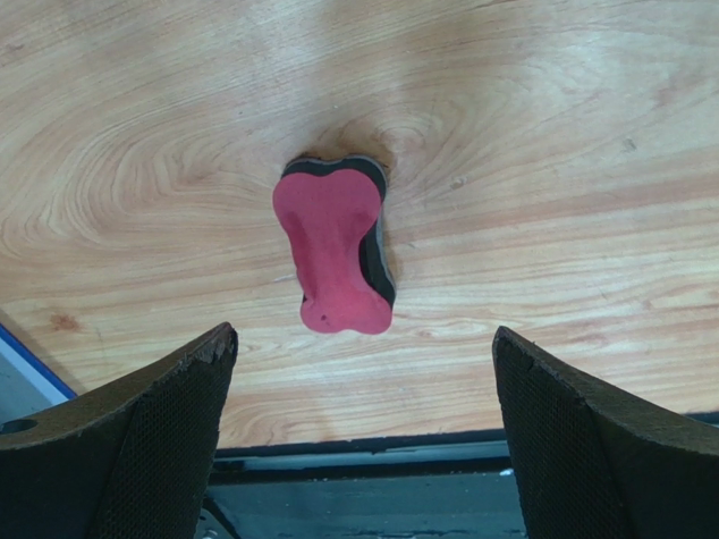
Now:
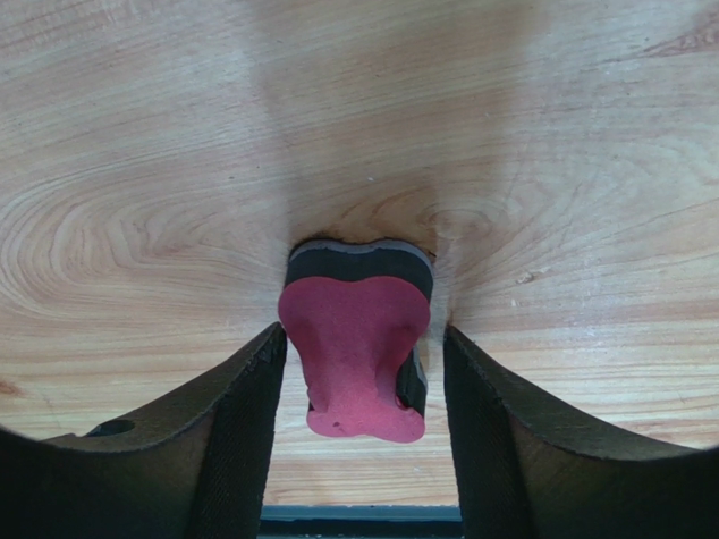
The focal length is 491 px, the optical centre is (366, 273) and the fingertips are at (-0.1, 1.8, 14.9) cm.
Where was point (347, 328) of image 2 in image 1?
[323, 218]
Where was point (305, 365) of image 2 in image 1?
[296, 256]
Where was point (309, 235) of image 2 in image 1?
[296, 156]
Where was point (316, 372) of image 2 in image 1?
[305, 261]
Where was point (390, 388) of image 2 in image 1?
[360, 274]
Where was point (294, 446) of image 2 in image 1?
[297, 370]
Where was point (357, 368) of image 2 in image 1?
[334, 257]
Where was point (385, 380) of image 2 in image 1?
[355, 267]
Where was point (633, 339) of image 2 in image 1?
[549, 236]
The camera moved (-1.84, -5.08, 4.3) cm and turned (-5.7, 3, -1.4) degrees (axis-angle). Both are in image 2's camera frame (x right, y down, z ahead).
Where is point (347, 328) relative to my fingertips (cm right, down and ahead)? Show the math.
Same point in image 1: (323, 218)
Lens distortion: small
Corrected for the turn = (323, 218) rotated by (5.7, -3, 1.4) degrees = (298, 166)
Shift in y = 166 - 328 = -162 px
Pixels from centre = 166 - 273 = -107 px
Depth = (focal length · move down - pixels from centre · move ahead) / shift = (491 · (-5.08) - (-107) · 4.3) / (-162) = (-2494.28 - (-460.1)) / (-162) = -2034.18 / (-162) = 12.6 cm
Right of the camera = (x - centre x) · depth / focal length = (347 - 366) · 12.6 / 491 = -0.5 cm
Down from the camera = (y - centre y) · depth / focal length = (328 - 273) · 12.6 / 491 = 1.4 cm
From the fingertips = (right, down, depth) - fingertips = (-0.5, 1.4, 12.6) - (-0.1, 1.8, 14.9) = (-0.4, -0.4, -2.3) cm
Between the fingers? no
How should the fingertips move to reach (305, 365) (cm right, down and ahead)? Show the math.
Same point in image 1: (296, 256)
Lens distortion: small
Corrected for the turn = (296, 256) rotated by (5.7, -3, 1.4) degrees = (270, 204)
Shift in y = 204 - 365 = -161 px
Pixels from centre = 204 - 273 = -69 px
Depth = (focal length · move down - pixels from centre · move ahead) / shift = (491 · (-5.08) - (-69) · 4.3) / (-161) = (-2494.28 - (-296.7)) / (-161) = -2197.58 / (-161) = 13.6 cm
Right of the camera = (x - centre x) · depth / focal length = (305 - 366) · 13.6 / 491 = -1.7 cm
Down from the camera = (y - centre y) · depth / focal length = (365 - 273) · 13.6 / 491 = 2.5 cm
From the fingertips = (right, down, depth) - fingertips = (-1.7, 2.5, 13.6) - (-0.1, 1.8, 14.9) = (-1.6, 0.7, -1.3) cm
Between the fingers? yes
